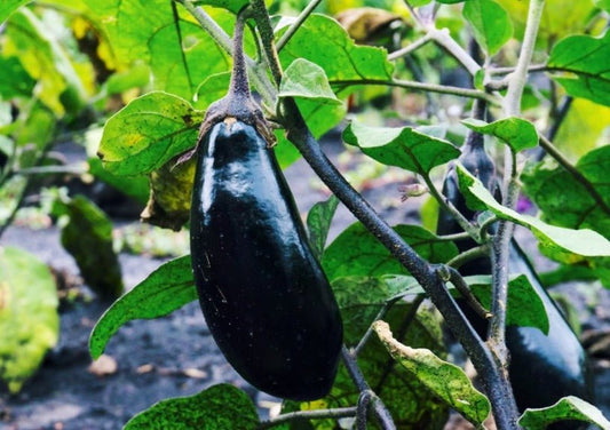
Question: Before the grasp: does the leaf with holes near <149, 134> fit within a 2.6 centimeters grip aperture?
Answer: no

Question: how long is the thing, the eggplant near <259, 259>
Answer in cm.
Answer: It comes to about 21.6 centimeters.

Question: Could you tell me the width of the plant branch near <419, 87> in cm?
Answer: 0.5 centimeters or so.

Question: Which sits in front relative to the camera, the leaf with holes near <149, 134> or the green leaf near <377, 255>?
Answer: The closer one is the leaf with holes.

Question: Out of the plant branch near <419, 87> and the eggplant near <259, 259>, which is closer in?
Answer: The eggplant is nearer the lens.

